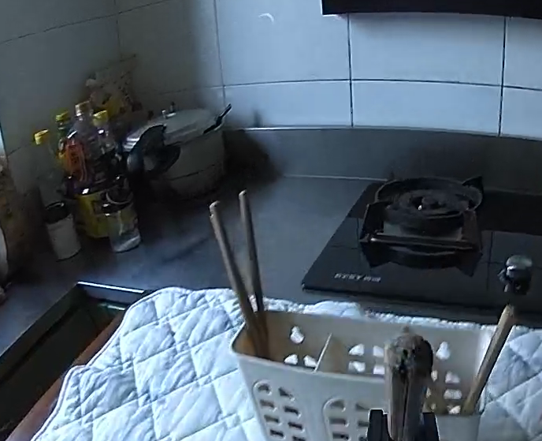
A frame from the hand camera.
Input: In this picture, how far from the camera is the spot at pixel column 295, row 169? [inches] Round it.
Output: Approximately 46 inches.
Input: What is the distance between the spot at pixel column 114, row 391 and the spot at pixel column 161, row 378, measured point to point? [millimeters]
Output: I'd say 62 millimeters.
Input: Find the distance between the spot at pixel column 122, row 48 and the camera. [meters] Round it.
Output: About 1.26 meters.
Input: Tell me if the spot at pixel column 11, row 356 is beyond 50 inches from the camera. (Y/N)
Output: N
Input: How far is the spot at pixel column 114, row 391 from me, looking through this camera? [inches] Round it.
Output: It's 21 inches away.
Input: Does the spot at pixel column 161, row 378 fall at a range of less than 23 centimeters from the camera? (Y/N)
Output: N
